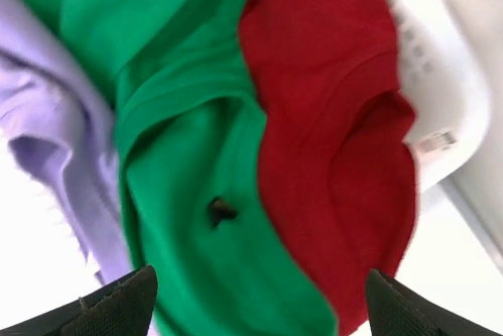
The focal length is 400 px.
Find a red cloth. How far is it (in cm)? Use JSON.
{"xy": [319, 42], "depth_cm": 21.1}
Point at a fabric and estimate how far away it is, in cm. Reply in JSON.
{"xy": [5, 61], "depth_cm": 19.3}
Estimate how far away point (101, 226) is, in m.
0.223
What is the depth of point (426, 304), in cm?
10.5
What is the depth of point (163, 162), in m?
0.206
